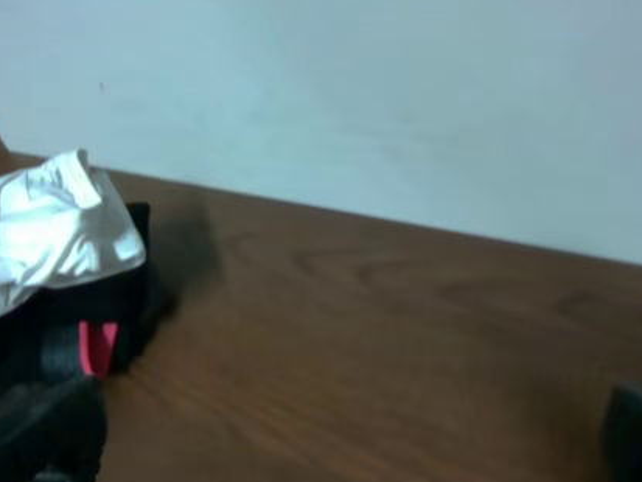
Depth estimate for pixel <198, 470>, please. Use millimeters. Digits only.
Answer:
486
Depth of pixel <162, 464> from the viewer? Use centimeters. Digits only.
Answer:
49.6
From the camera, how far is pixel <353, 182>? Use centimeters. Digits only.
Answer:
68.7
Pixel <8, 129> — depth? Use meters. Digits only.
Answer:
0.983
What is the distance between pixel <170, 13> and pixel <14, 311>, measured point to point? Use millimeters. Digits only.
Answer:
391
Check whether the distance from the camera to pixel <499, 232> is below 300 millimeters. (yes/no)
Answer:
No
